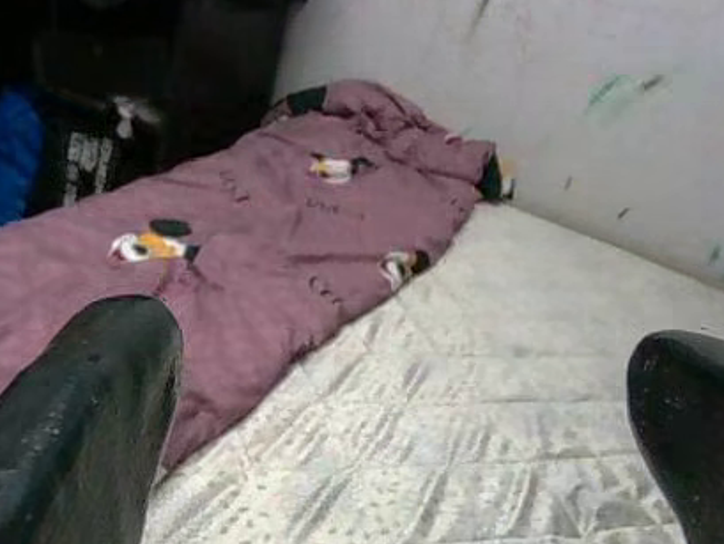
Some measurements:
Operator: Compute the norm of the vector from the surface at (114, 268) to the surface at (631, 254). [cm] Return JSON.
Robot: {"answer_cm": 92.8}
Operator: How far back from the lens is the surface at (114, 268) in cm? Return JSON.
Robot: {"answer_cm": 79.6}
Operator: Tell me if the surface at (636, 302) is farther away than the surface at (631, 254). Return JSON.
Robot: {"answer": false}
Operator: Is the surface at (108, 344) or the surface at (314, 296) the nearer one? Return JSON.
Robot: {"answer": "surface at (108, 344)"}
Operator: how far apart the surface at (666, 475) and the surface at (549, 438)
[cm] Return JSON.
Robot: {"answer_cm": 68.7}
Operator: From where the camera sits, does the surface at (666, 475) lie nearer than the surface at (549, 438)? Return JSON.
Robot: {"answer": true}
